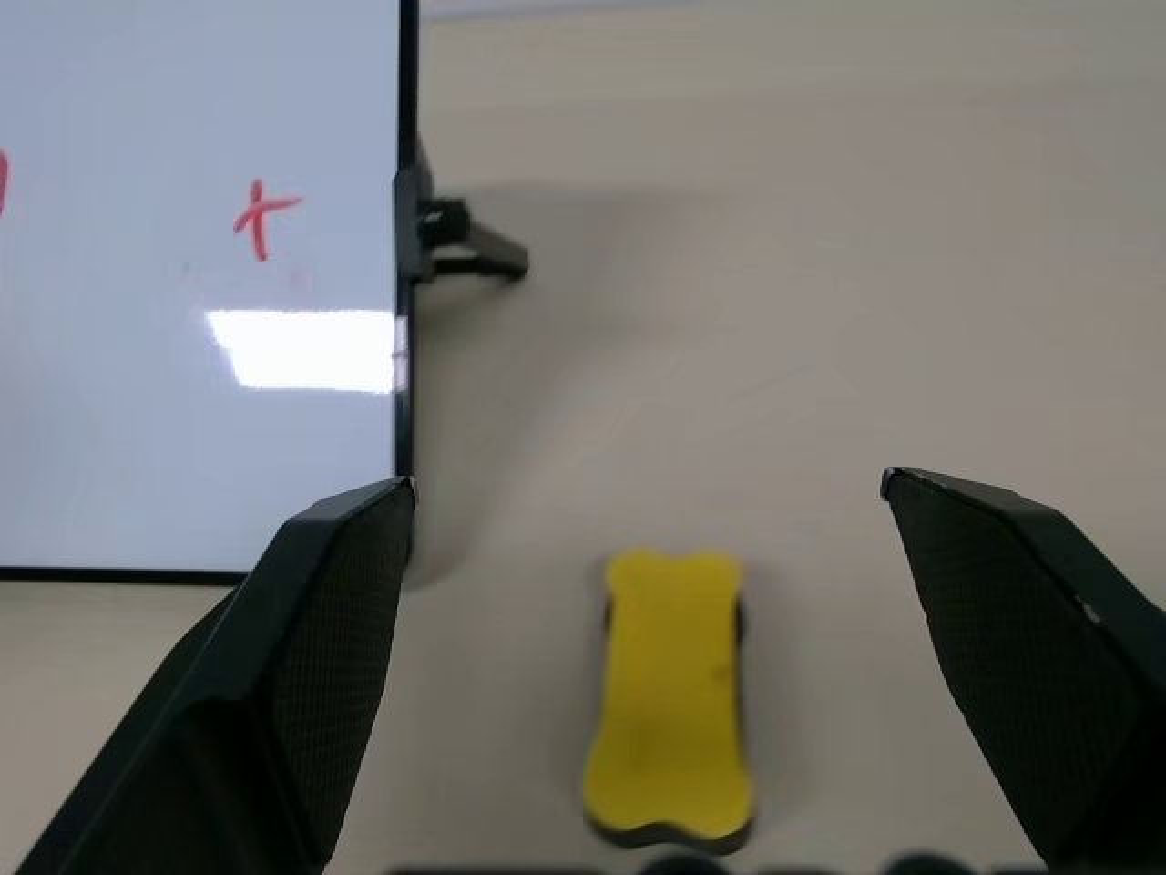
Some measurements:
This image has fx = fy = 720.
range to the eraser (cm) ... 19.3
the eraser maximum length (cm) ... 7.5
the eraser width across (cm) ... 3.7
the small black knob depth from viewpoint (cm) ... 22.2
